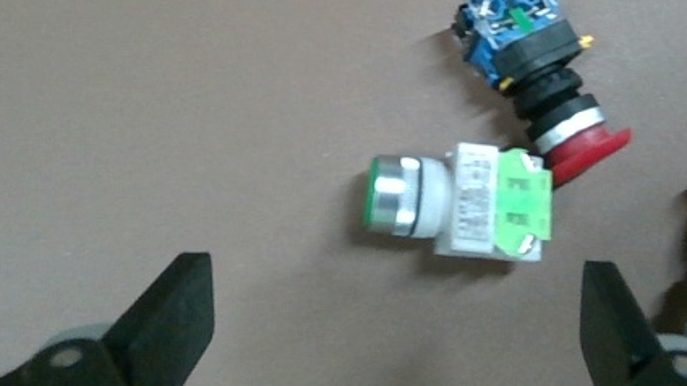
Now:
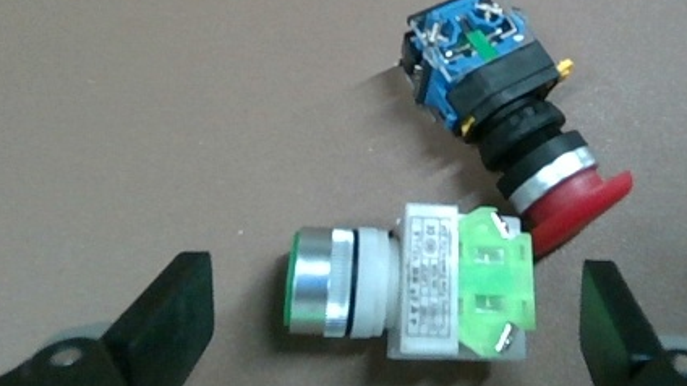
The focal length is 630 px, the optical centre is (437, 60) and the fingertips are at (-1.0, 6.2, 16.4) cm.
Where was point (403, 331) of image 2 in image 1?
[454, 234]
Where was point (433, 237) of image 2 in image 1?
[478, 169]
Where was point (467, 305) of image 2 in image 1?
[501, 219]
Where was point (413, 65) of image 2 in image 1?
[464, 30]
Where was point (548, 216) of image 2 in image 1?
[565, 158]
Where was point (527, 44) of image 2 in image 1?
[558, 22]
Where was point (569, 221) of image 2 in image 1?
[580, 163]
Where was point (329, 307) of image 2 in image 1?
[399, 214]
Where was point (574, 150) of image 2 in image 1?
[588, 109]
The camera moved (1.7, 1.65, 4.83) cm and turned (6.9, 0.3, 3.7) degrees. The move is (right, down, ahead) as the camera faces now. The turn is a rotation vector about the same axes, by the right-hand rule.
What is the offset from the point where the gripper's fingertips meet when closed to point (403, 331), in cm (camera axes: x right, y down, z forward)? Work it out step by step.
In image 1: (454, 234)
Lens distortion: small
Without the rotation = (454, 234) rotated by (-6.9, -0.3, -3.7) degrees = (466, 317)
Shift in x = 466 - 403 = 63 px
Pixels from centre = 466 - 437 = 29 px
Depth = (focal length × move right - pixels from centre × move ahead) / shift = (630 × 1.7 - 29 × 4.83) / 63 = (1071 - 140.07) / 63 = 930.93 / 63 = 14.8 cm
Right of the camera = (x - centre x) × depth / focal length = (403 - 437) × 14.8 / 630 = -0.8 cm
Down from the camera = (y - centre y) × depth / focal length = (331 - 60) × 14.8 / 630 = 6.4 cm
Offset = (right, down, depth) - fingertips = (-0.8, 6.4, 14.8) - (-1.0, 6.2, 16.4) = (0.2, 0.2, -1.6) cm
Would the fingertips close on that exact spot? yes
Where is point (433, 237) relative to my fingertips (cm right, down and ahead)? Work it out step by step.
In image 1: (478, 169)
Lens distortion: small
Without the rotation = (478, 169) rotated by (-6.9, -0.3, -3.7) degrees = (485, 246)
Shift in x = 485 - 433 = 52 px
Pixels from centre = 485 - 437 = 48 px
Depth = (focal length × move right - pixels from centre × move ahead) / shift = (630 × 1.7 - 48 × 4.83) / 52 = (1071 - 231.84) / 52 = 839.16 / 52 = 16.1 cm
Right of the camera = (x - centre x) × depth / focal length = (433 - 437) × 16.1 / 630 = -0.1 cm
Down from the camera = (y - centre y) × depth / focal length = (237 - 60) × 16.1 / 630 = 4.5 cm
Offset = (right, down, depth) - fingertips = (-0.1, 4.5, 16.1) - (-1.0, 6.2, 16.4) = (0.9, -1.7, -0.3) cm
Would the fingertips close on that exact spot? maybe
